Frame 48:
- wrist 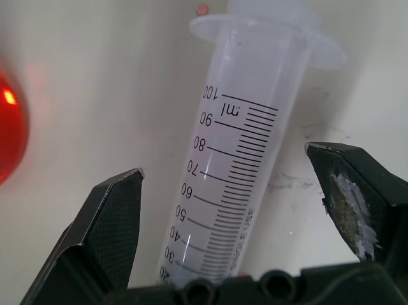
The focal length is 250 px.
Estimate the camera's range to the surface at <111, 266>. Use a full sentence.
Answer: The camera depth at the surface at <111, 266> is 7.0 centimetres.
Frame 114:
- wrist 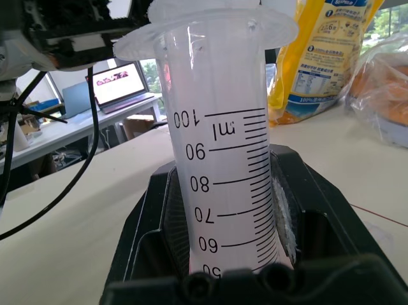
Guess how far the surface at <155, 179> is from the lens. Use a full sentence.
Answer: Looking through the camera, the surface at <155, 179> is about 7.7 centimetres away.
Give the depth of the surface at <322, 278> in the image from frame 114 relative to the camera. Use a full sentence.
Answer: The surface at <322, 278> in the image from frame 114 is at a depth of 5.6 centimetres.
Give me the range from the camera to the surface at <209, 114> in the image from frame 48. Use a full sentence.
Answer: Relative to the camera, the surface at <209, 114> in the image from frame 48 sits at a depth of 8.9 centimetres.
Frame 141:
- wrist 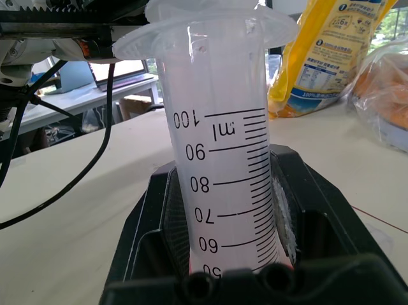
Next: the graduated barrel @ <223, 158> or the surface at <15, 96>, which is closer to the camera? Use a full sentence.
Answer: In this photo, of the graduated barrel @ <223, 158> and the surface at <15, 96>, the one closer to the camera is the graduated barrel @ <223, 158>.
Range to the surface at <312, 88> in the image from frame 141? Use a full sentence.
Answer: In camera coordinates, the surface at <312, 88> in the image from frame 141 has a depth of 46.7 centimetres.
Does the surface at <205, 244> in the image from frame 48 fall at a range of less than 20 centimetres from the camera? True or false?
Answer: true
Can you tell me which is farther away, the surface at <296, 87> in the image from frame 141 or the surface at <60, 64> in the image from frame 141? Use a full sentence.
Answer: From the camera's viewpoint, the farther of the surface at <296, 87> in the image from frame 141 and the surface at <60, 64> in the image from frame 141 is the surface at <296, 87> in the image from frame 141.
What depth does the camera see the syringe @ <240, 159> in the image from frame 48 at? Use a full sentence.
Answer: Seen from the camera, the syringe @ <240, 159> in the image from frame 48 lies at a depth of 8.7 centimetres.
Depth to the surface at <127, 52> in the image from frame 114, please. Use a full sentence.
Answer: The camera is separated from the surface at <127, 52> in the image from frame 114 by 8.3 centimetres.
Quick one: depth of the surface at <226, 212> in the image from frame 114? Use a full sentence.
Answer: The surface at <226, 212> in the image from frame 114 is at a depth of 7.6 centimetres.
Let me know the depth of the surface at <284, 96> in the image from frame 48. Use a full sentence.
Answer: The camera depth at the surface at <284, 96> in the image from frame 48 is 8.6 centimetres.
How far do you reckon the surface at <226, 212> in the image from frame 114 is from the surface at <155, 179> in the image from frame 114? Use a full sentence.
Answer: Taking depth into account, the surface at <226, 212> in the image from frame 114 and the surface at <155, 179> in the image from frame 114 are 2.3 centimetres apart.
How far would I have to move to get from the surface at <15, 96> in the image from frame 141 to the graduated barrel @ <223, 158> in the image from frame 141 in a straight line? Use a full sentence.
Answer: The graduated barrel @ <223, 158> in the image from frame 141 lies at a distance from the surface at <15, 96> in the image from frame 141 of about 24.1 centimetres.
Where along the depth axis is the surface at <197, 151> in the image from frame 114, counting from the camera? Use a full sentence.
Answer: The depth of the surface at <197, 151> in the image from frame 114 is 7.3 centimetres.
